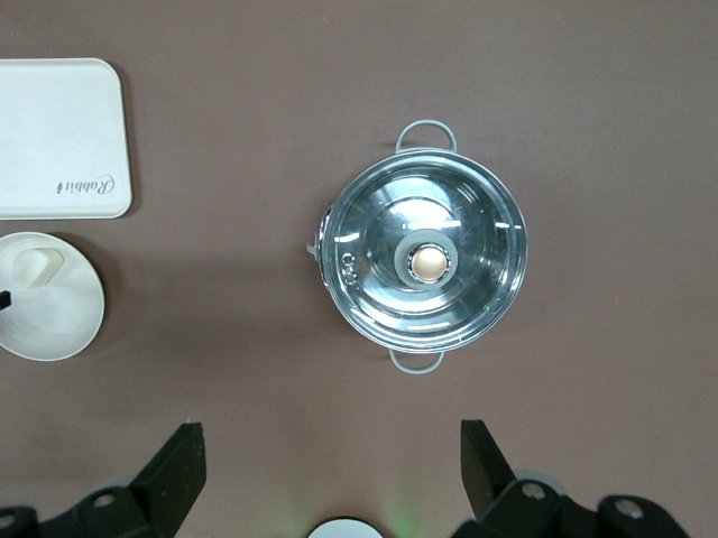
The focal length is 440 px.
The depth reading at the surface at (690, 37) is 58.3 cm.
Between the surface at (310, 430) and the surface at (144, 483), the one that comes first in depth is the surface at (144, 483).
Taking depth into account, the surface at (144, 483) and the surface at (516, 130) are 62.1 cm apart.
